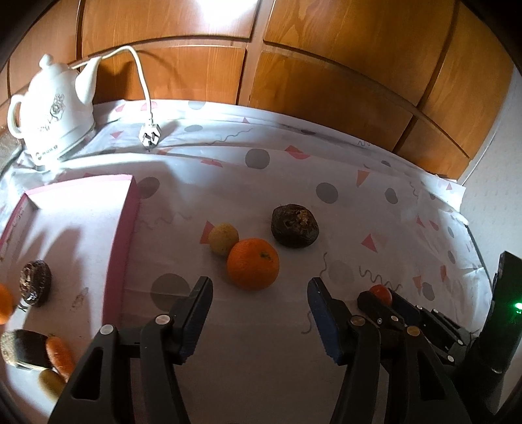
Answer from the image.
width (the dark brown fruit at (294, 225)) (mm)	47
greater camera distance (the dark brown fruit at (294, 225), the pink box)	dark brown fruit
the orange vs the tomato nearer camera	orange
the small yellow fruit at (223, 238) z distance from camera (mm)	155
